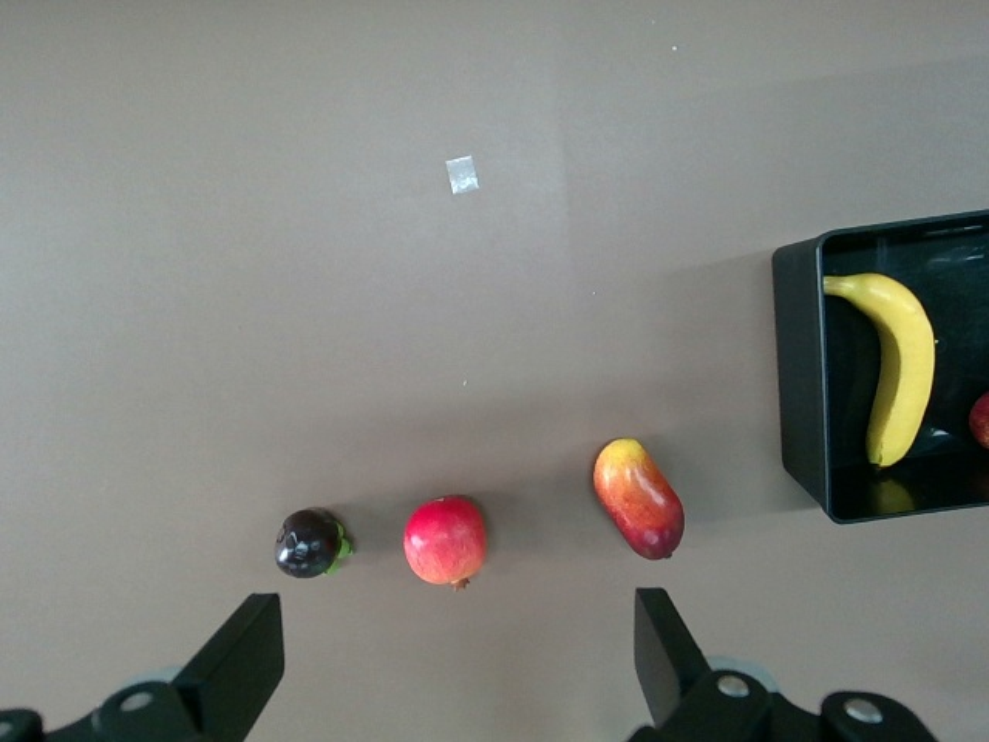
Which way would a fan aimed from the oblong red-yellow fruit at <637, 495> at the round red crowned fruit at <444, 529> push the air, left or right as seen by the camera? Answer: left
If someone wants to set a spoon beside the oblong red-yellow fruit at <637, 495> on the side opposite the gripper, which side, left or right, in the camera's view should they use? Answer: right
